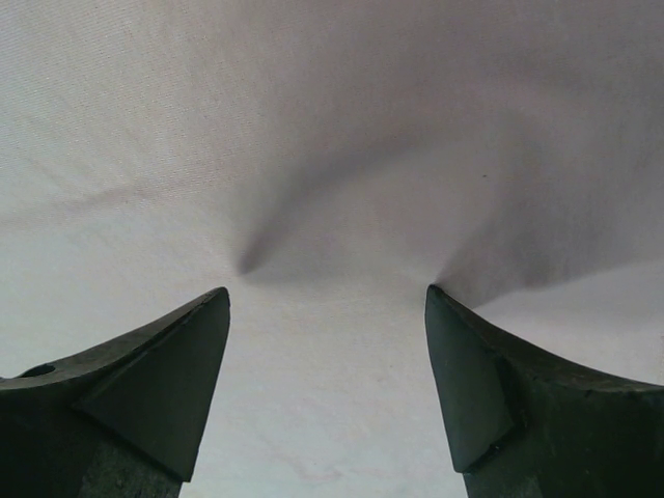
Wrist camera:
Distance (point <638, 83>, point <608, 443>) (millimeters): 84
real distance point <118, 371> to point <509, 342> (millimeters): 82
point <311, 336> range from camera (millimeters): 176
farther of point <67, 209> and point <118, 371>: point <67, 209>
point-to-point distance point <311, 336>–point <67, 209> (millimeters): 107
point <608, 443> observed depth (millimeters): 52
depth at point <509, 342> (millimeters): 93
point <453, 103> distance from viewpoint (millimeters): 104
